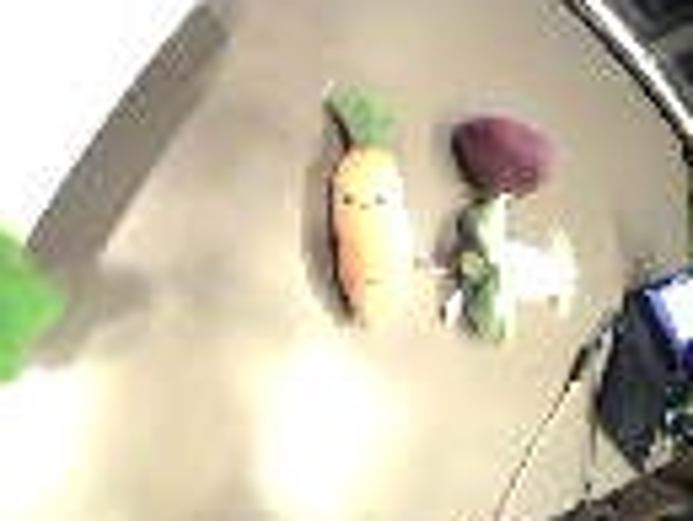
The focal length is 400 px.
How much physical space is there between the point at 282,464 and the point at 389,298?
0.18 metres

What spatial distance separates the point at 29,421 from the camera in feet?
0.76

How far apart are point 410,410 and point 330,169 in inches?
10.33

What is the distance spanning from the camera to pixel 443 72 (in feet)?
1.56

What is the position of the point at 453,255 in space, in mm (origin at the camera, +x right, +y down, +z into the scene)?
(123, -5, 457)

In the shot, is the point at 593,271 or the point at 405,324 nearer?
the point at 405,324

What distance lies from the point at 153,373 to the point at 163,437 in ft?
0.18

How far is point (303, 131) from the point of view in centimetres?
36.8

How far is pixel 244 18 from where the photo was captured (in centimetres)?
34.1

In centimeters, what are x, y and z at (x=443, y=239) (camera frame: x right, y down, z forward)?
(11.0, -2.3, 45.2)

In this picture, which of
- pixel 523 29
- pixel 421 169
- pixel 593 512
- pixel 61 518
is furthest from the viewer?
pixel 593 512

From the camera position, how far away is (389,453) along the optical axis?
397 mm

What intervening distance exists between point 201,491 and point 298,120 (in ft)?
1.13

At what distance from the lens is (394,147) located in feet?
1.40

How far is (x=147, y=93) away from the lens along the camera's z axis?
29.3cm

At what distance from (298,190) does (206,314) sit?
138 millimetres

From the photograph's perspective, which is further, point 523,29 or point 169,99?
point 523,29

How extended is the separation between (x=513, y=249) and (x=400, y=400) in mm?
210

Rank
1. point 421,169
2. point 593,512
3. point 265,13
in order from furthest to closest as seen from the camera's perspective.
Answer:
point 593,512 → point 421,169 → point 265,13

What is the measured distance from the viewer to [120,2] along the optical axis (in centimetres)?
25.1

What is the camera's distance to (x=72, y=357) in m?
0.25

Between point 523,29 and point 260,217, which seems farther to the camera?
point 523,29

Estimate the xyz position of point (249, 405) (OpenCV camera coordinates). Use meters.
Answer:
(-0.079, 0.124, 0.326)
